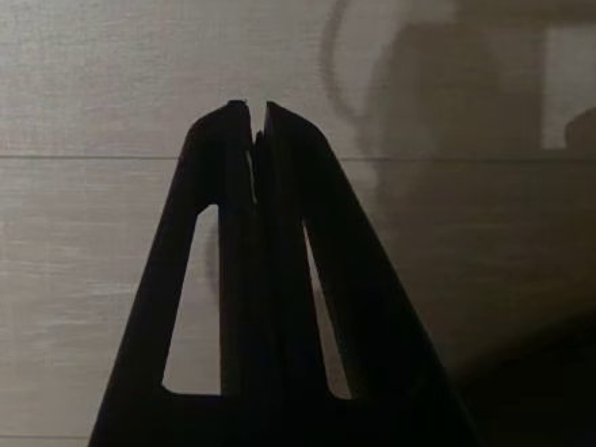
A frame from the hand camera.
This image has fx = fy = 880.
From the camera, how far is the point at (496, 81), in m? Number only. 0.489
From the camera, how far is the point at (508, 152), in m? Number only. 0.509
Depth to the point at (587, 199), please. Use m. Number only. 0.528
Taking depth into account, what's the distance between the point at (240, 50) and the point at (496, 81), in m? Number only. 0.139
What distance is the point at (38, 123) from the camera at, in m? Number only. 0.471
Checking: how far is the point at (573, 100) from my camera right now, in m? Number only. 0.499
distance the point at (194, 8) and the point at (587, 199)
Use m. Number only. 0.248
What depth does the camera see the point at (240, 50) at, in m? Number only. 0.465
